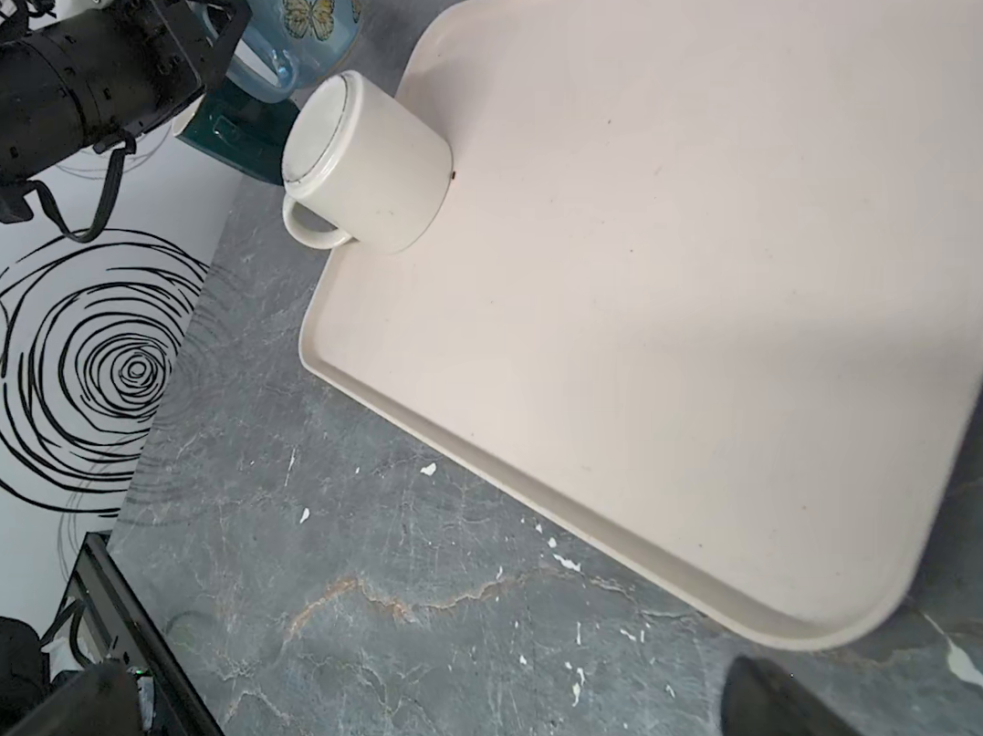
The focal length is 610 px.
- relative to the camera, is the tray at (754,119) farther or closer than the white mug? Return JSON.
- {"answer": "closer"}
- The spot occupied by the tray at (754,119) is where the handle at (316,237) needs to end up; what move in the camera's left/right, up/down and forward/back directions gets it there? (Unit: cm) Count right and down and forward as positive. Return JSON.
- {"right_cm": 21.2, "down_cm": -1.4, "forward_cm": -19.1}
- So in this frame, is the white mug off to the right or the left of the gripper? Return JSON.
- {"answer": "left"}
